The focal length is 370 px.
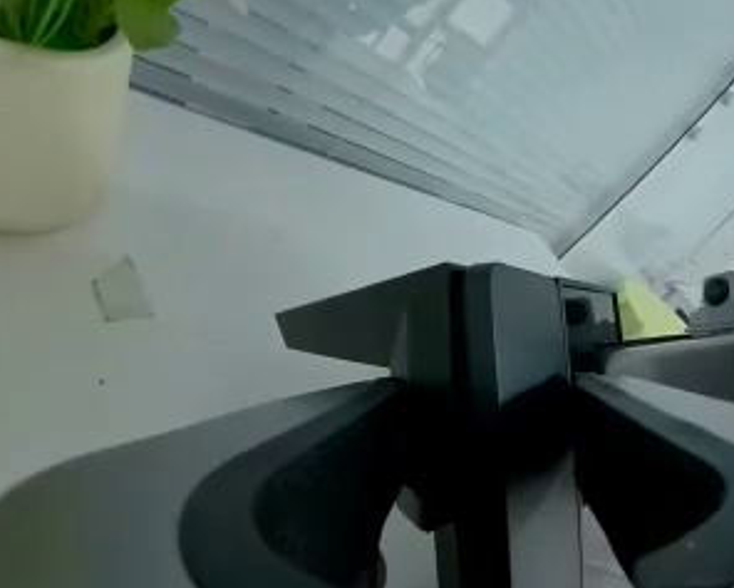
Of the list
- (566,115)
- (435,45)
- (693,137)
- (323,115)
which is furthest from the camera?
(693,137)

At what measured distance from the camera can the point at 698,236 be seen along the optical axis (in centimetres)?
98.5

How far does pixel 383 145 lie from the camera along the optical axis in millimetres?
393

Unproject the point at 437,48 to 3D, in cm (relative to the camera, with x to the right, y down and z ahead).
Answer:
(5.6, -23.3, 30.3)

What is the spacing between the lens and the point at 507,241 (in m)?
0.526

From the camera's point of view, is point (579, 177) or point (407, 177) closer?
point (407, 177)

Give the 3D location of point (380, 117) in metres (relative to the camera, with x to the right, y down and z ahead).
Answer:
(0.007, -0.179, 0.361)

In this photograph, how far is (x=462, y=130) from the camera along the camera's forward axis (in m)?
0.397

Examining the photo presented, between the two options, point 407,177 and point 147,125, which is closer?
point 147,125

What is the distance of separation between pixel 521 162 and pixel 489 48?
197 millimetres

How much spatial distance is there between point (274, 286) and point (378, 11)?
0.779 feet

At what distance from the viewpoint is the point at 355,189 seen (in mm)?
367

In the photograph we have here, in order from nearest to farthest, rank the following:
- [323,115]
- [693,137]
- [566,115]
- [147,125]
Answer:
[147,125] < [323,115] < [566,115] < [693,137]

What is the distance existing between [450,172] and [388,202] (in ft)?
0.364

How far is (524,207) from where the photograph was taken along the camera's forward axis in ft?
1.805

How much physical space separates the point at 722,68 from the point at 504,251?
1.698 ft

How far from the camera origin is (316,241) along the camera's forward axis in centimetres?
30.8

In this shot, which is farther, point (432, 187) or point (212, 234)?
point (432, 187)

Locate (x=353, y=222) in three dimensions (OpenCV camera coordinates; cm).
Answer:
(-1.4, -6.5, 34.6)

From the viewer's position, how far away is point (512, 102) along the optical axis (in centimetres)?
37.4

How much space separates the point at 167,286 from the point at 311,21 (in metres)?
0.226

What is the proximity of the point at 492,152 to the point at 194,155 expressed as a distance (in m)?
0.346

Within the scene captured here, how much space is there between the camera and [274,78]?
0.299 m
